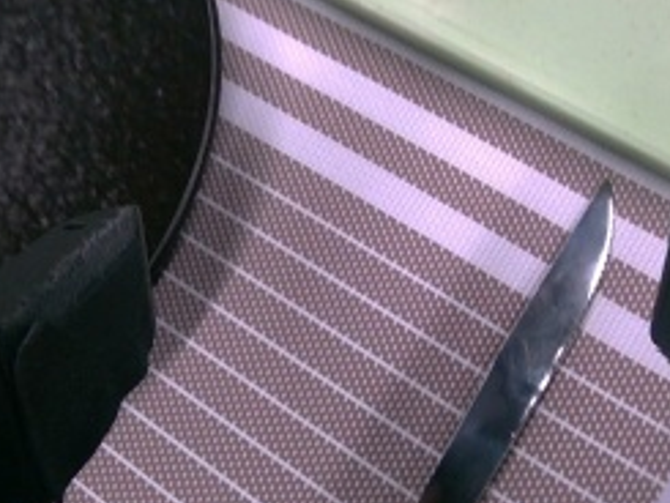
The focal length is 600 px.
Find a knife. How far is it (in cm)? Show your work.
Position in the image: (520, 384)
Edge pixels: (484, 382), (531, 409)
Size in the image = sqrt((531 - 484)**2 + (409 - 382)**2) = 54 px
True size ~ 1.4 cm
Distance = focal length * true size / size in the image = 600 * 1.4 / 54 = 15.6 cm
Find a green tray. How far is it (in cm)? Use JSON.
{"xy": [657, 56], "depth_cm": 17.4}
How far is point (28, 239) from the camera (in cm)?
17.3
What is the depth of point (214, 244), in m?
0.180
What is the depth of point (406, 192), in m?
0.178
